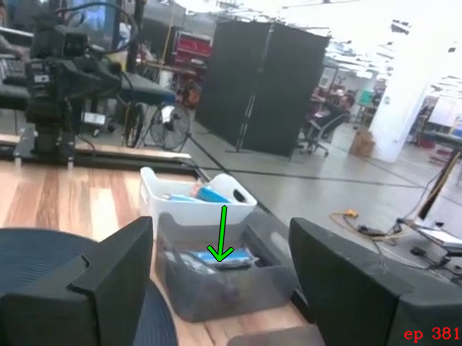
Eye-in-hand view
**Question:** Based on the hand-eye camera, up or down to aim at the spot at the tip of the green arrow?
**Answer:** down

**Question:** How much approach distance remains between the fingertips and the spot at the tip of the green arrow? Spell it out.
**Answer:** thirty-one centimetres

